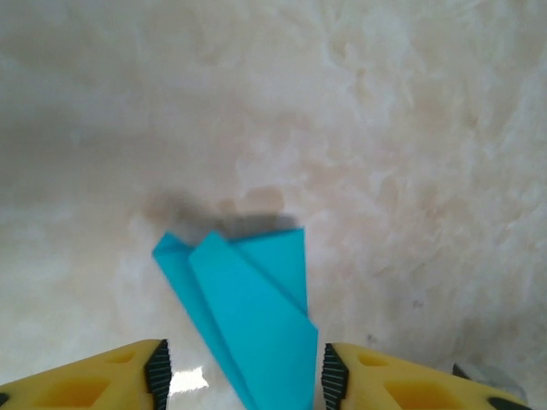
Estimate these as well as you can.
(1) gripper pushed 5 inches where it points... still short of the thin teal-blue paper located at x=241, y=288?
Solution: No
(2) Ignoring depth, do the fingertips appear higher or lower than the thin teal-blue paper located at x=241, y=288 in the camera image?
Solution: Lower
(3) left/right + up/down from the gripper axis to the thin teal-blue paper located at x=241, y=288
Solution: Left 0.1 inches and down 1.0 inches
